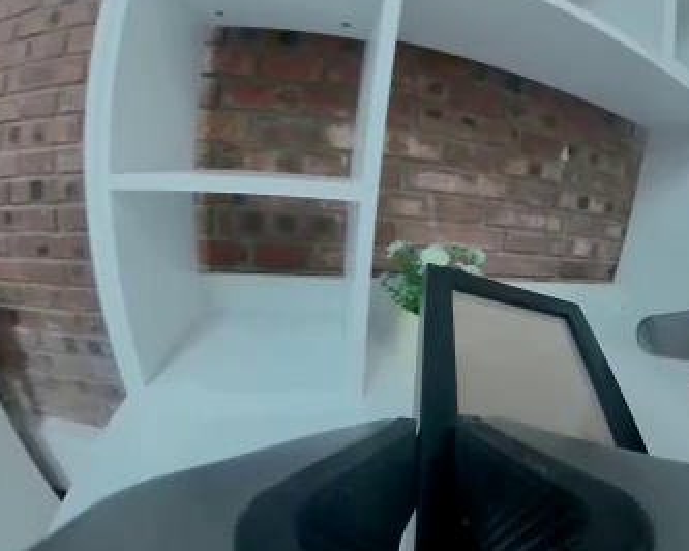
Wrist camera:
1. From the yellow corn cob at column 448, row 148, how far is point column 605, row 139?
Can't see any yellow corn cob.
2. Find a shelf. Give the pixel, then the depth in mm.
column 247, row 185, 292 mm
